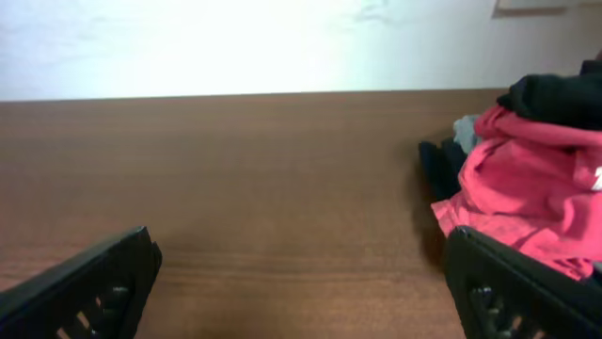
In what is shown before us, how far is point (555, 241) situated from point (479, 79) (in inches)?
18.53

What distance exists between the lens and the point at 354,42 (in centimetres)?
54.7

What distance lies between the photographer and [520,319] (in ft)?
0.213

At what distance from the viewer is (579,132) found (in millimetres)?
212

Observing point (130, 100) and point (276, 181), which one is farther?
point (130, 100)

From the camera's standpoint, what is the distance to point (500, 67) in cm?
57.4

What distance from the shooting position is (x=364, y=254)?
0.965 feet

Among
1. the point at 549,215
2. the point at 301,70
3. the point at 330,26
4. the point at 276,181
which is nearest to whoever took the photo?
the point at 549,215

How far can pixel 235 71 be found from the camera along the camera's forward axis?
57.7 cm

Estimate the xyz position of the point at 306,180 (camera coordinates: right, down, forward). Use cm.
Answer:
(1.0, 1.5, 38.7)

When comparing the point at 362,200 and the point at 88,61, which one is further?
the point at 88,61

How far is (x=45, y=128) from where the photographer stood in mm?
526

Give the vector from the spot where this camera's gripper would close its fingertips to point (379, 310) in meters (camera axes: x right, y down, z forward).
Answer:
(0.067, 0.082, 0.155)

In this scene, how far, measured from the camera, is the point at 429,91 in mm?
590

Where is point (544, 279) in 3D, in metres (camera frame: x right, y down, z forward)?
(0.051, 0.023, 0.063)

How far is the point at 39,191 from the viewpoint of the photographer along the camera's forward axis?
0.389 meters

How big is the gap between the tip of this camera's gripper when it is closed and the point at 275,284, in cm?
19.2

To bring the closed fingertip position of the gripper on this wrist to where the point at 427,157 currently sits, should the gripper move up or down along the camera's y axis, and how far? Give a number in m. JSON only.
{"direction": "up", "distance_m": 0.048}

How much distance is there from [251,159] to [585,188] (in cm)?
34.4

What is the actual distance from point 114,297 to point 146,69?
59.0cm

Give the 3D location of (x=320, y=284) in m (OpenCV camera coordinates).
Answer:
(0.020, 0.103, 0.271)

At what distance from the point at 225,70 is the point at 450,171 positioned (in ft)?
1.417

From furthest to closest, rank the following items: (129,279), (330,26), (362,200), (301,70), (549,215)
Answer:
(301,70), (330,26), (362,200), (549,215), (129,279)

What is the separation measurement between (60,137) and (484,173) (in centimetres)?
60.8

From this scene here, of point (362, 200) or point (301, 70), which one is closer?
point (362, 200)

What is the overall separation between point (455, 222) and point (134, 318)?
0.864ft

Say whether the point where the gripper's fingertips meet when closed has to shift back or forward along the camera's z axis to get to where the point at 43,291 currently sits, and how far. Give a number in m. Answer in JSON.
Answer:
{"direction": "back", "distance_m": 0.037}
